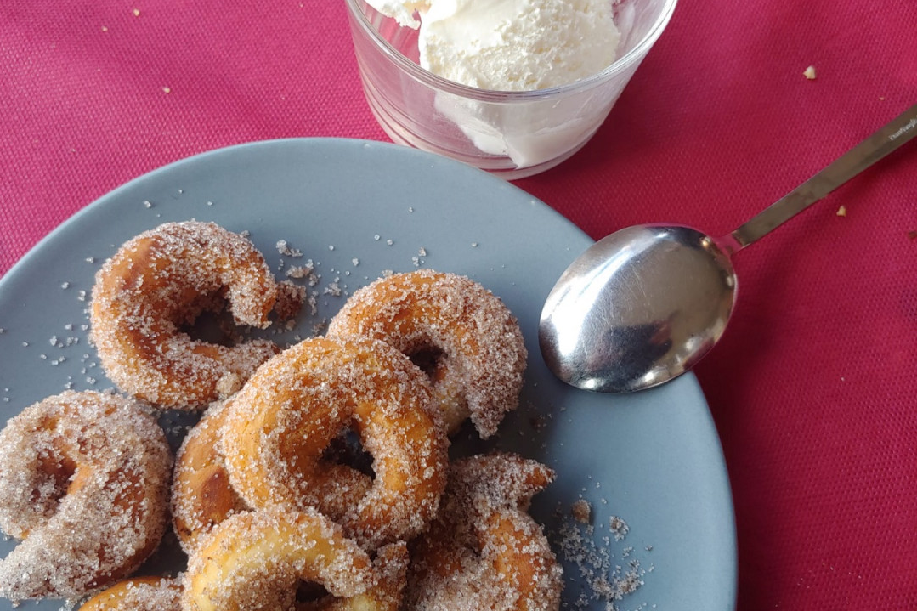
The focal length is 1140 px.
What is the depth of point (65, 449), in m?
0.30
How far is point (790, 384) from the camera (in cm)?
33.8
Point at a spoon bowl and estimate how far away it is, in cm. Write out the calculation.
Location: (636, 308)
Endpoints: (546, 361), (728, 256)
Size in the image = √((728 - 546)² + (361 - 256)²) = 210 px
Real size ≈ 5.9 cm
Distance from the camera = focal length · real size / size in the image = 1140 · 5.9 / 210 = 32.0 cm
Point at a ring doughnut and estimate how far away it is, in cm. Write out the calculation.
Location: (319, 416)
Endpoints: (238, 394), (444, 482)
Size in the image = √((444 - 238)² + (482 - 394)²) = 224 px
Real size ≈ 5.6 cm
Distance from the camera = focal length · real size / size in the image = 1140 · 5.6 / 224 = 28.5 cm
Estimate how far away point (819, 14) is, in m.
0.37
